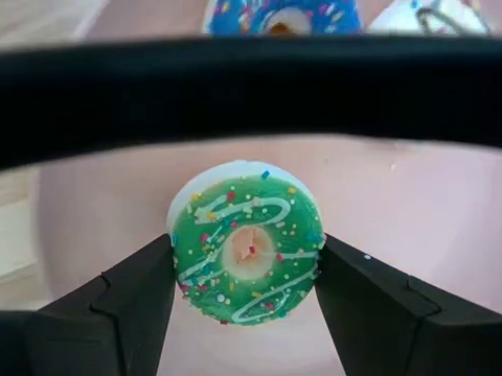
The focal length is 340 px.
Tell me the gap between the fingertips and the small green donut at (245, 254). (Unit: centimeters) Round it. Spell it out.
One centimetre.
